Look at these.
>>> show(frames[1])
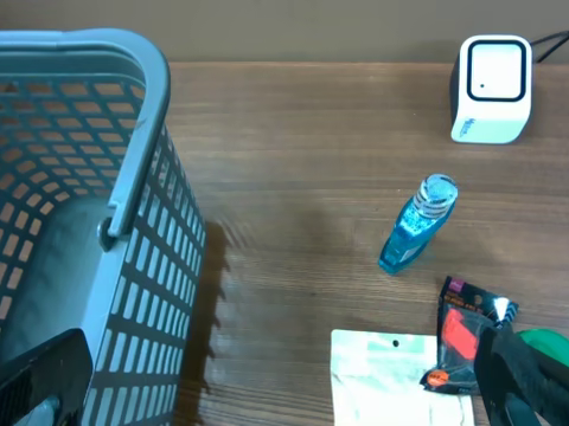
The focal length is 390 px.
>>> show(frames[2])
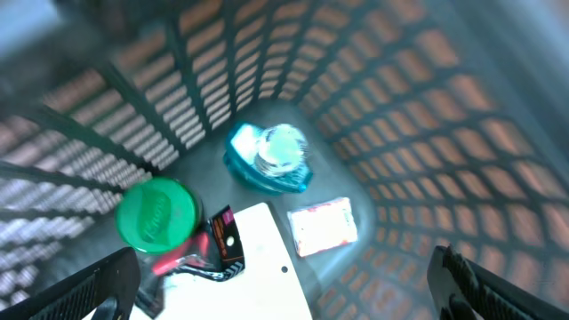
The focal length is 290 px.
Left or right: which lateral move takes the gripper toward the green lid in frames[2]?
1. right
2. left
2
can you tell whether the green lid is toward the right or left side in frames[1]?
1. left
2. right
2
